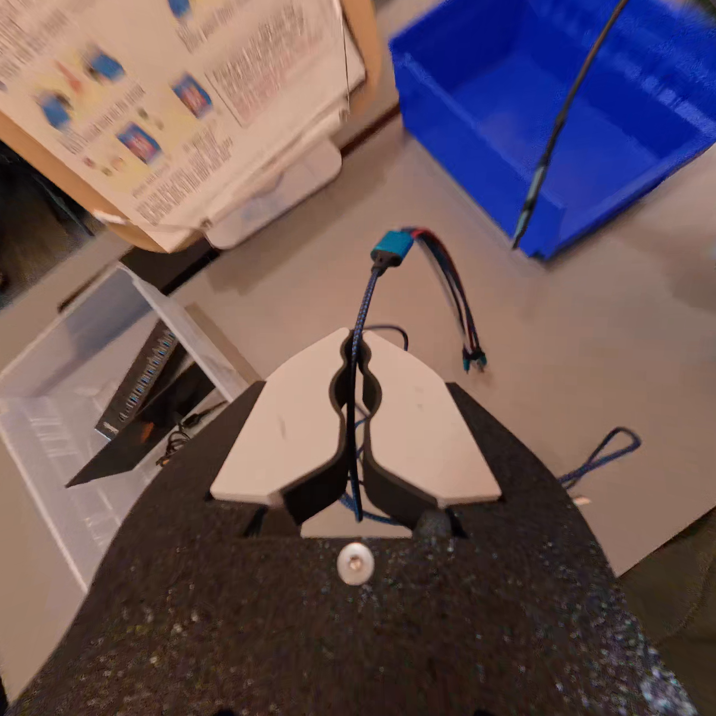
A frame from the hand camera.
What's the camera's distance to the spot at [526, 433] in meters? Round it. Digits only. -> 0.33
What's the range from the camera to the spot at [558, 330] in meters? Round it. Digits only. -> 0.34
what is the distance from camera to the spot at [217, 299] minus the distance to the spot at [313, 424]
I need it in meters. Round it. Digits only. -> 0.34
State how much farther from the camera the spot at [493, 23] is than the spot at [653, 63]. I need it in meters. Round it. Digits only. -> 0.06
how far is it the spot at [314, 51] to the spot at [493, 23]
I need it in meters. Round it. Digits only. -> 0.26
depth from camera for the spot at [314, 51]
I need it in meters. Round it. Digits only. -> 0.29
